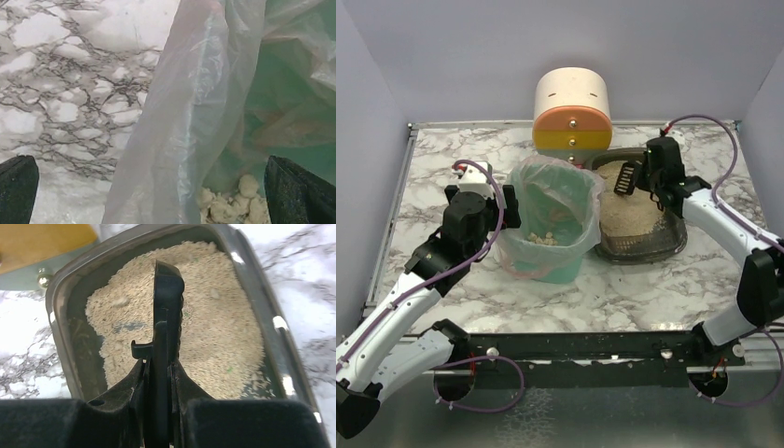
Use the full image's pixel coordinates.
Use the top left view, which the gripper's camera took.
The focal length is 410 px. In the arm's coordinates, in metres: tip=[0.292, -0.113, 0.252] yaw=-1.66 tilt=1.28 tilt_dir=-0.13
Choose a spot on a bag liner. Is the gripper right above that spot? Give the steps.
Bag liner: pixel (174, 120)
Going straight down, the gripper lands at: (149, 166)
Offset right in the picture ≈ 0.006 m
Offset up in the picture ≈ 0.011 m
Picture right, in the arm's axes = (cos(yaw), sin(yaw)) = (cos(-1.66), sin(-1.66)) = (-0.089, -0.996)
Picture up, in the arm's axes = (-sin(yaw), cos(yaw)) = (0.996, -0.089)
Move = offset right × picture right + offset up × picture up = 0.006 × (-0.089, -0.996) + 0.011 × (0.996, -0.089) = (0.010, -0.007) m
Goal = tip + move = (0.292, -0.113) + (0.010, -0.007) = (0.302, -0.120) m
Distance to move = √(0.010² + (-0.007)²) = 0.012 m
Lined up (within 0.02 m)? 0.012 < 0.02, so yes
